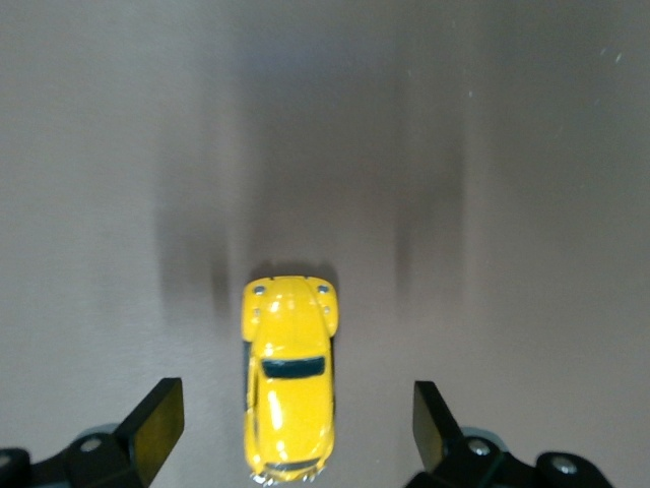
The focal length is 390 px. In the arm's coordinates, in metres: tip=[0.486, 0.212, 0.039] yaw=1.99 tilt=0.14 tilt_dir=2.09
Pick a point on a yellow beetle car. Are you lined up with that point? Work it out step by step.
Yellow beetle car: pixel (289, 312)
Going straight down, the gripper lands at: (298, 375)
Gap right in the image: about -0.003 m
Gap up in the image: about 0.028 m
Image right, in the arm's axes = (cos(yaw), sin(yaw)) = (cos(1.99), sin(1.99)) = (-0.407, 0.913)
Image up, in the arm's axes = (-sin(yaw), cos(yaw)) = (-0.913, -0.407)
Move = gap right * image right + gap up * image up = -0.003 * (-0.407, 0.913) + 0.028 * (-0.913, -0.407) = (-0.024, -0.014) m
New position = tip + move = (0.486, 0.212) + (-0.024, -0.014) = (0.462, 0.198) m
Distance to move = sqrt((-0.024)^2 + (-0.014)^2) = 0.028 m
Lined up (within 0.02 m)? 0.028 >= 0.02, so no
